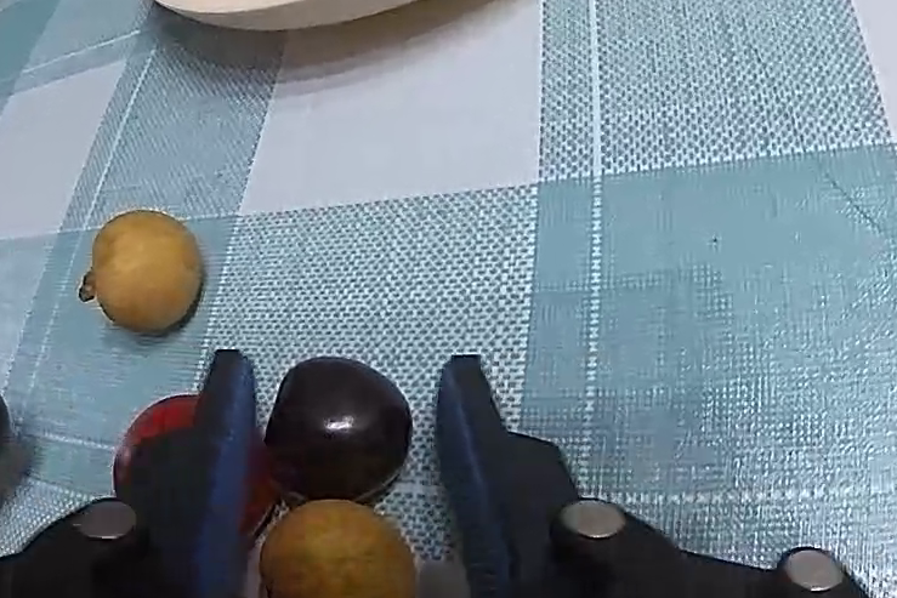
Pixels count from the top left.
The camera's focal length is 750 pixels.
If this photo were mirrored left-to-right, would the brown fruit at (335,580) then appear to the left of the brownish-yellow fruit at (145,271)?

yes

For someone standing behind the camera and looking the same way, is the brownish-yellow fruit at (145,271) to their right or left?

left

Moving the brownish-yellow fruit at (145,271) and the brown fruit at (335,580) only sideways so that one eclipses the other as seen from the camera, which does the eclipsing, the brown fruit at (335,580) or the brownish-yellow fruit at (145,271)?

the brown fruit

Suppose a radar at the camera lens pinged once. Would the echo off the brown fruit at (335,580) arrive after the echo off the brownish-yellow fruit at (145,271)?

no

